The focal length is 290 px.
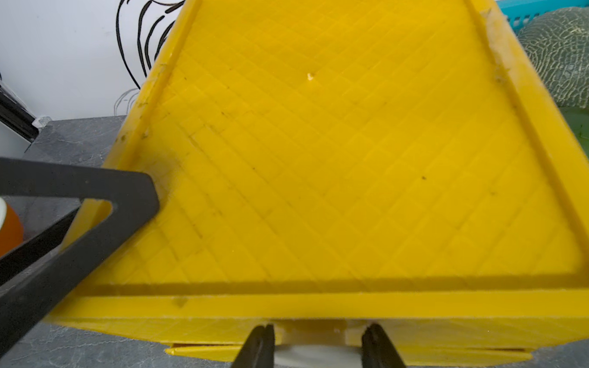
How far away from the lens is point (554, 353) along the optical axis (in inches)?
9.00

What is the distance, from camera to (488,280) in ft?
0.252

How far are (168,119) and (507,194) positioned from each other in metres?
0.146

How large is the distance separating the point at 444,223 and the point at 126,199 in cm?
11.0

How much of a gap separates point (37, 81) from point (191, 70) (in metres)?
0.565

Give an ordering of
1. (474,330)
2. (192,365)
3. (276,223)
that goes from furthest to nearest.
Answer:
1. (192,365)
2. (276,223)
3. (474,330)

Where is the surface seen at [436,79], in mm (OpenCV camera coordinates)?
(61, -42, 117)

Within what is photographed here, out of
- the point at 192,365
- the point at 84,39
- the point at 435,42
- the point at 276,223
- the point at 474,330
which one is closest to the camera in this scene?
the point at 474,330

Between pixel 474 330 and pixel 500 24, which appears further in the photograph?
pixel 500 24

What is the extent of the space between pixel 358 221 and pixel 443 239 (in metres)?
0.027

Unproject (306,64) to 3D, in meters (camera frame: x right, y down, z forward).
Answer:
(0.006, -0.056, 0.143)

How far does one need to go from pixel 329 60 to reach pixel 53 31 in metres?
0.527

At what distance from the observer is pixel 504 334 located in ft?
0.270

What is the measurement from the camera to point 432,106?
4.35 inches

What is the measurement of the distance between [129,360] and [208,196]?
295 millimetres

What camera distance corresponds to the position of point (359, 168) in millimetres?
105

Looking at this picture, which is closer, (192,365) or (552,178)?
(552,178)

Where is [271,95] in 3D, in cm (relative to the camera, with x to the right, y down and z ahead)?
(-1.1, -3.9, 13.8)

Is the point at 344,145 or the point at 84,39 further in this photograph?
the point at 84,39

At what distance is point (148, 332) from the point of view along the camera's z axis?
0.116 meters

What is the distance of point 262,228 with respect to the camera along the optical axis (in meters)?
0.103

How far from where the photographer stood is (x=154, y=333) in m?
0.117

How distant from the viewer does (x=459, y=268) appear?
80mm
